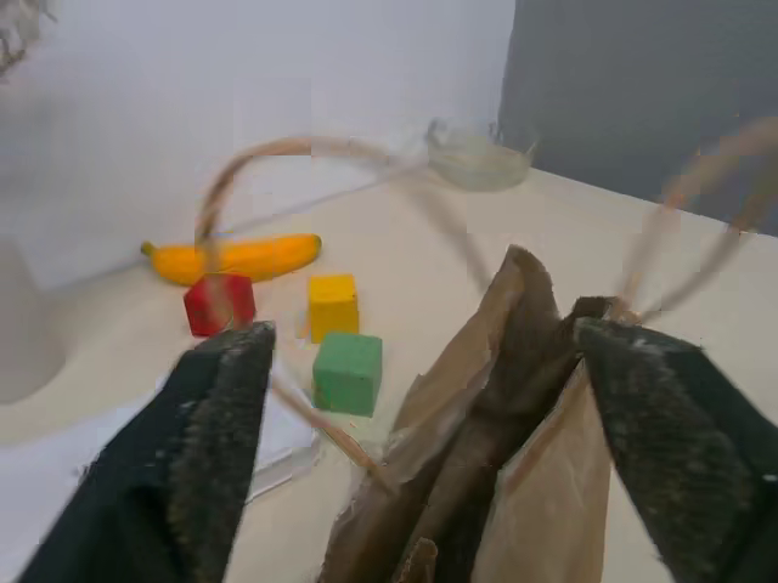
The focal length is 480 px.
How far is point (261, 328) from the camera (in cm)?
10.1
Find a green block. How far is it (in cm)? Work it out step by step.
Location: (347, 367)
Edge pixels: (341, 411), (352, 334)
Size in pixels = sqrt((352 - 341)**2 + (411 - 334)**2) = 78 px
Physical size ~ 5.4 cm
Depth = focal length * physical size / size in pixels = 480 * 5.4 / 78 = 33.2 cm
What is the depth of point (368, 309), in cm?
44.2
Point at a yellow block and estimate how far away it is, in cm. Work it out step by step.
Location: (333, 312)
Edge pixels: (309, 310), (356, 307)
Size in pixels = sqrt((356 - 309)**2 + (310 - 307)**2) = 47 px
Physical size ~ 3.8 cm
Depth = focal length * physical size / size in pixels = 480 * 3.8 / 47 = 38.8 cm
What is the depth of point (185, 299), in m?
0.39
